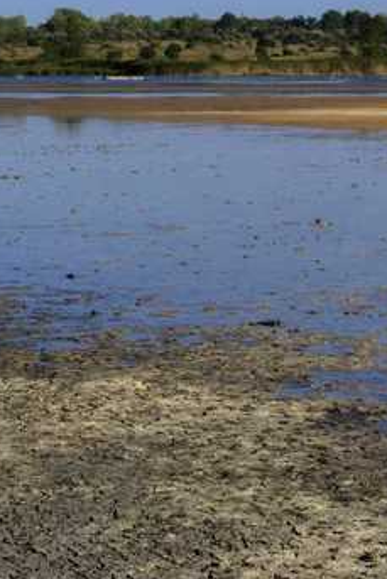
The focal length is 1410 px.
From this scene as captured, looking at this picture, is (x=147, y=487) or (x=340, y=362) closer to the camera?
(x=147, y=487)

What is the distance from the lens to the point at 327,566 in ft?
20.9

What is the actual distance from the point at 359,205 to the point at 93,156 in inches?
486

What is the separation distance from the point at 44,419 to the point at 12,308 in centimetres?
434

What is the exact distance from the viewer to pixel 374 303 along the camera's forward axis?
44.0ft

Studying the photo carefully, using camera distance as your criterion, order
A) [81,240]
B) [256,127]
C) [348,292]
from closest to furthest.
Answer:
[348,292] < [81,240] < [256,127]

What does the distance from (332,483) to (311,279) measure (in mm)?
7351

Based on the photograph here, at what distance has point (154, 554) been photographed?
6.57 meters

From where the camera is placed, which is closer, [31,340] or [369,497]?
[369,497]

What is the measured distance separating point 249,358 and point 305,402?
1504 mm

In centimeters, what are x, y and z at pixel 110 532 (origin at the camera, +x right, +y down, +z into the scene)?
(-41, 119, 689)

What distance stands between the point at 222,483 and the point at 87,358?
355 cm

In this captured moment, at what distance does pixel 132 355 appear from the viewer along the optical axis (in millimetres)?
11160

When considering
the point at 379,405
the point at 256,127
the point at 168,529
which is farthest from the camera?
the point at 256,127

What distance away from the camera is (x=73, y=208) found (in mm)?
22114

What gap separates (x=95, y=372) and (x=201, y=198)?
1306 cm

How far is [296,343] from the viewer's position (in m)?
11.6

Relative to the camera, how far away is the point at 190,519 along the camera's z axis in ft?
23.3

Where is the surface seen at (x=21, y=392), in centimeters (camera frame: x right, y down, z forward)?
(-121, 72, 989)

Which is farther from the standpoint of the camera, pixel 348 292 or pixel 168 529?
pixel 348 292

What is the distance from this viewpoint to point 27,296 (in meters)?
14.0

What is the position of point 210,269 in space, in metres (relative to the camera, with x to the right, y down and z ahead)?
(0.19, -0.22, 15.72)

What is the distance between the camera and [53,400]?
379 inches
